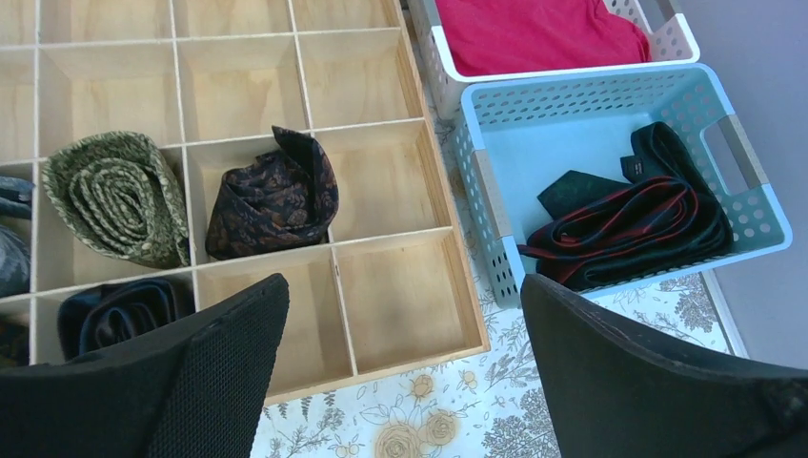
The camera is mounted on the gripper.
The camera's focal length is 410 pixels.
tool tip to the floral table cover near [461, 409], distance please
Give it in inches. A rough figure will do.
11
How far does the hand need to go straight ahead to be even with the wooden organizer near [191, 72] in inches? A rough figure will do.
12
In this picture, the wooden organizer near [191, 72] is left of the gripper or right?
left
